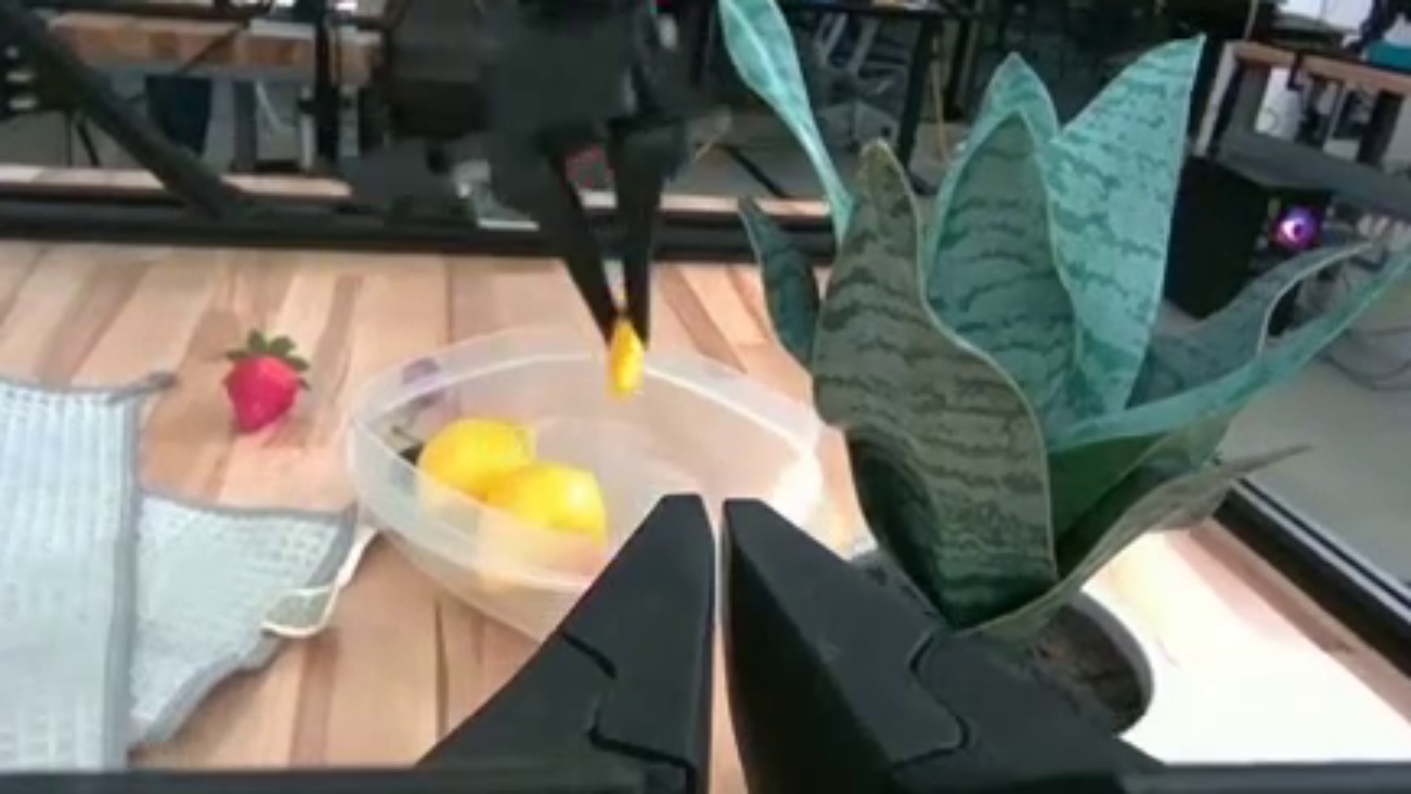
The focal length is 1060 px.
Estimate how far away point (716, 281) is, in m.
0.746
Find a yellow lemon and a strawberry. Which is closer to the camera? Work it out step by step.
Yellow lemon: at (482, 447), depth: about 40.3 cm
Strawberry: at (264, 382), depth: about 48.5 cm
Comparison: 40.3 < 48.5
Closer to the camera: yellow lemon
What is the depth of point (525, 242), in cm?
75.0
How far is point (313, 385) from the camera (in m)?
0.535
